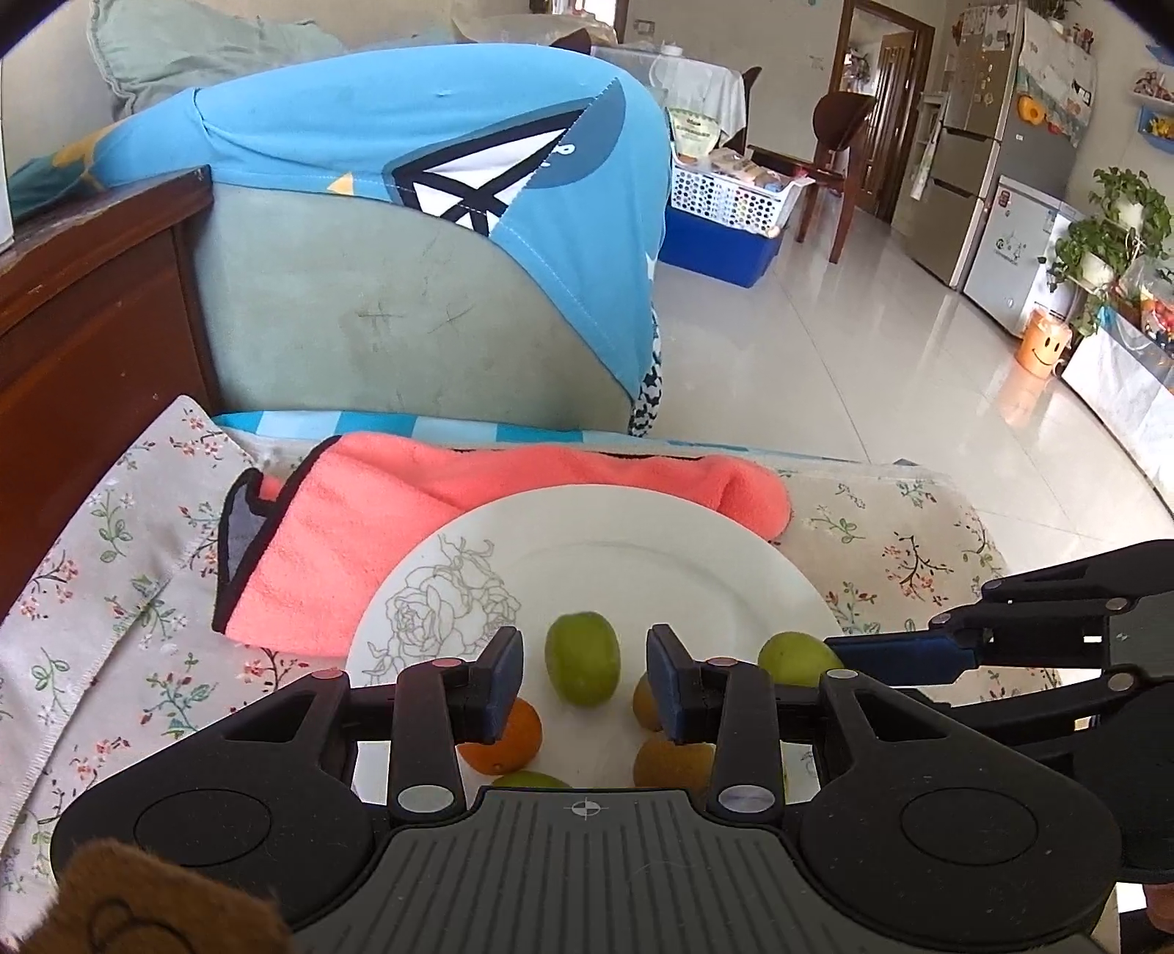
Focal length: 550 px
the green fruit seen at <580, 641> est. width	2.8 cm
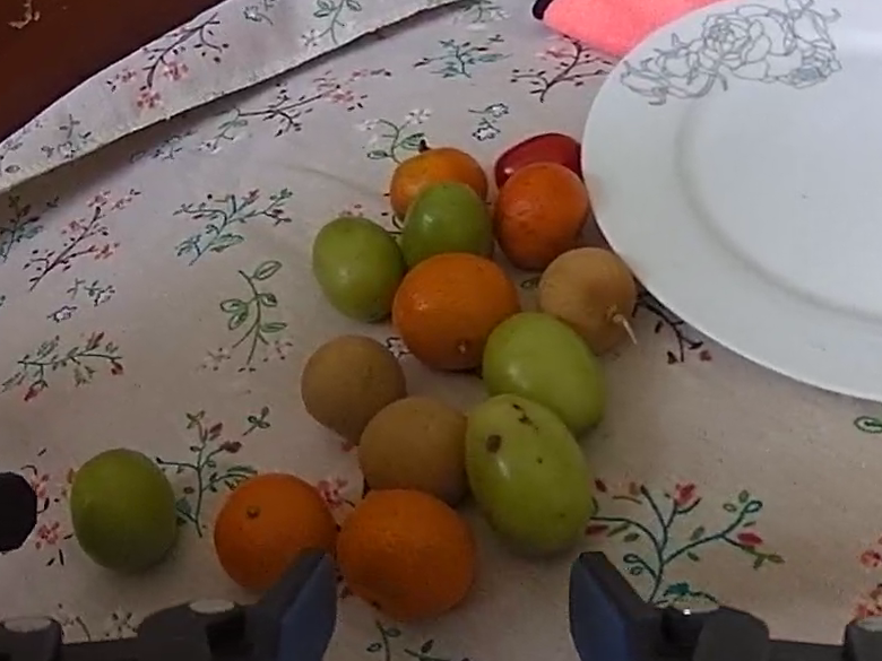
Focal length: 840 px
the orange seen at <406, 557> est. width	3.1 cm
